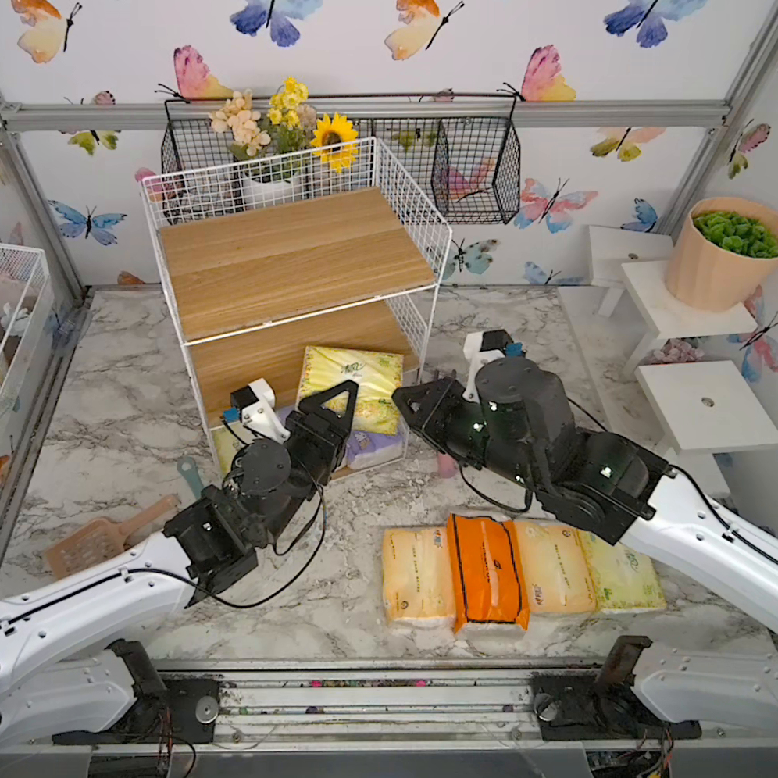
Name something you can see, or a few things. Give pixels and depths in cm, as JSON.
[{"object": "artificial pink rose stem", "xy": [1, 301], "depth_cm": 80.0}, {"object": "aluminium base rail", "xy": [492, 713], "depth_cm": 75.9}, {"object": "pink pot with green plant", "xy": [724, 252], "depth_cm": 79.1}, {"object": "artificial flower bouquet in pot", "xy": [274, 138], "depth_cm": 86.6}]
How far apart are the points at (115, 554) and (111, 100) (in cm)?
71.5
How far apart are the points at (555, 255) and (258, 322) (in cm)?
76.2
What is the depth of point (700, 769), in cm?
71.7
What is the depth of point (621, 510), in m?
0.47
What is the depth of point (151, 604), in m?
0.52
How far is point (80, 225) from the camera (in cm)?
114.0
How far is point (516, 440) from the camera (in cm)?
52.1
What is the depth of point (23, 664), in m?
0.43
